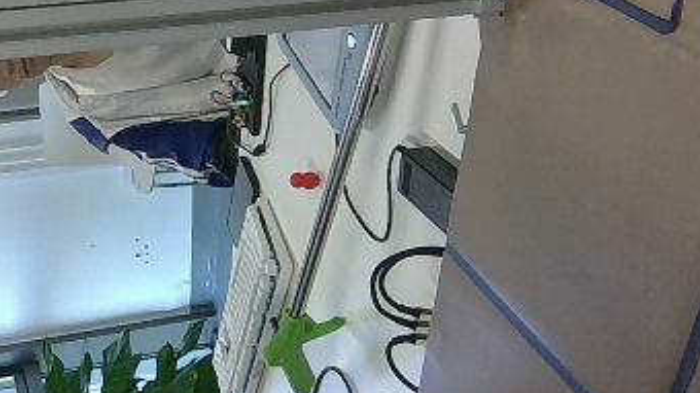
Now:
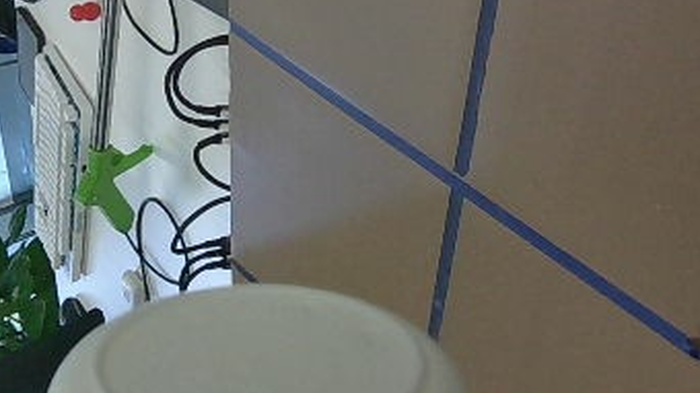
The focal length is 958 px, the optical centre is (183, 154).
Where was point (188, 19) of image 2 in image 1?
[404, 218]
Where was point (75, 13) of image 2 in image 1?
[295, 179]
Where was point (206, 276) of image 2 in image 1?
out of view
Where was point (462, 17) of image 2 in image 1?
[678, 312]
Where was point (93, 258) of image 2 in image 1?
out of view
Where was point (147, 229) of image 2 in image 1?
out of view
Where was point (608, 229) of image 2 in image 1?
out of view
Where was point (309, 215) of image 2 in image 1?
out of view
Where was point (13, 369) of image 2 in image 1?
out of view
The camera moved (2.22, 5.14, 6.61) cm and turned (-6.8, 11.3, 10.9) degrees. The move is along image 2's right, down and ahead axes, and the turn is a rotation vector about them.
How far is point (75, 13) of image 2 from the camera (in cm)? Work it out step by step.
Same point in image 1: (295, 179)
Lens distortion: small
Without the rotation = (295, 179) rotated by (6.8, -11.3, -10.9) degrees = (98, 62)
Parallax in y = 62 − 13 = 49 px
Pixels from centre = 62 − 154 = -92 px
Depth = (focal length × move down − pixels from centre × move ahead) / parallax = (958 × 5.14 − (-92) × 6.61) / 49 = (4924.12 − (-608.12)) / 49 = 5532.24 / 49 = 112.9 cm
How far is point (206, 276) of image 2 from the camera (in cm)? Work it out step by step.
Same point in image 1: out of view, so can't triangulate
Estimated depth ≈ 99.2 cm
